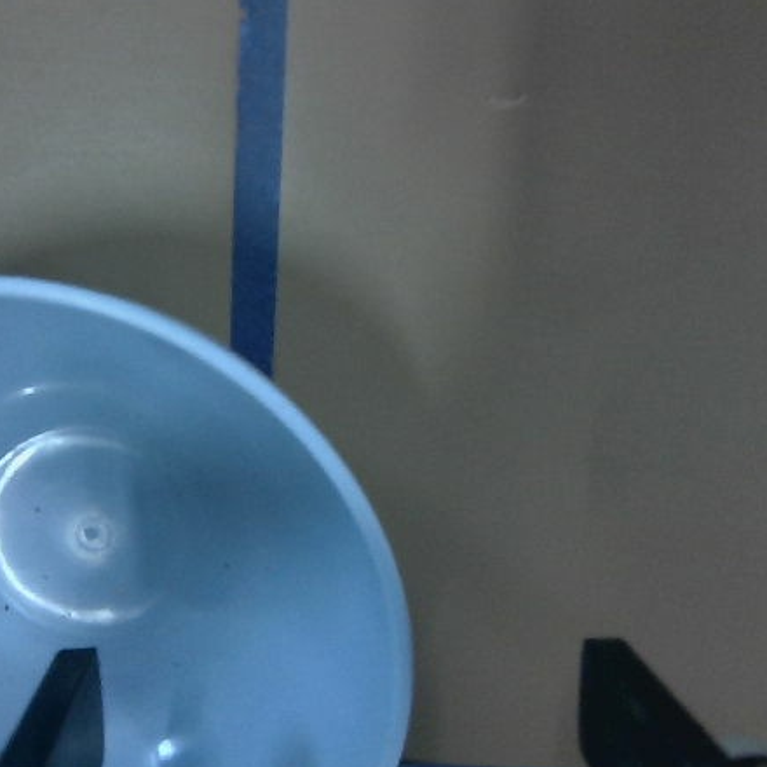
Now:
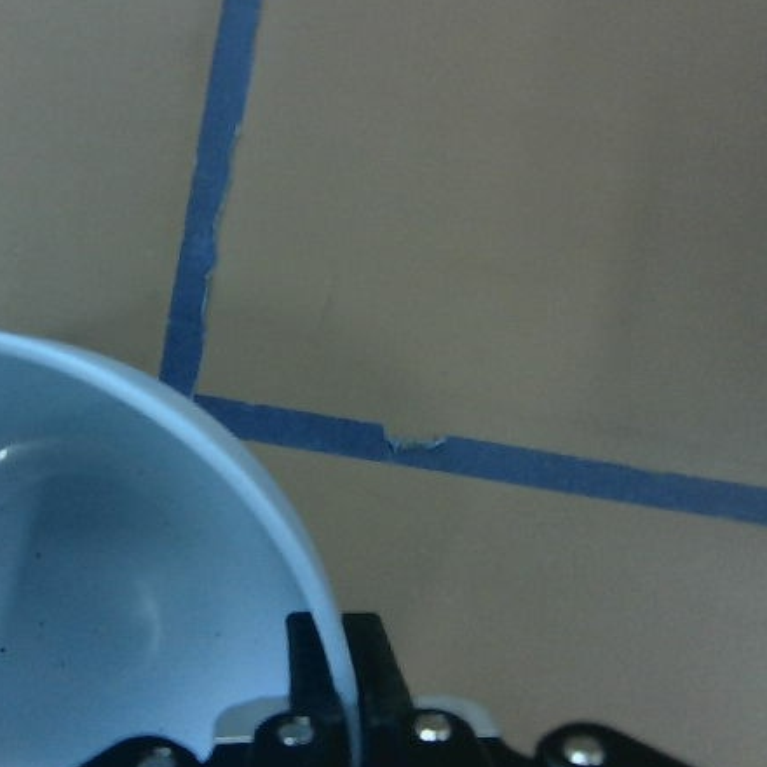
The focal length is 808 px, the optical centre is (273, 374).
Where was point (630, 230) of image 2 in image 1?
out of view
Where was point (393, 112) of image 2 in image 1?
out of view
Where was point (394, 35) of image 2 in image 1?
out of view
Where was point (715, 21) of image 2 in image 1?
out of view
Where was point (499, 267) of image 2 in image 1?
out of view
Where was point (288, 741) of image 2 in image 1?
on the gripper
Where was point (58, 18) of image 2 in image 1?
out of view
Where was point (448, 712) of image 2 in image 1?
on the gripper
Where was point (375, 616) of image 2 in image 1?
on the gripper
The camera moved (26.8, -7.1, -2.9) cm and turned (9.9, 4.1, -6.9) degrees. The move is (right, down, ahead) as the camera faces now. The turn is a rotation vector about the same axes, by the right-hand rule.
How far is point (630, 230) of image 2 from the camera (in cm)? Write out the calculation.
In image 1: out of view, so can't triangulate
Estimated depth ≈ 20.7 cm
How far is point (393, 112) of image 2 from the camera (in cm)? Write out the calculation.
In image 1: out of view, so can't triangulate
Estimated depth ≈ 20.3 cm
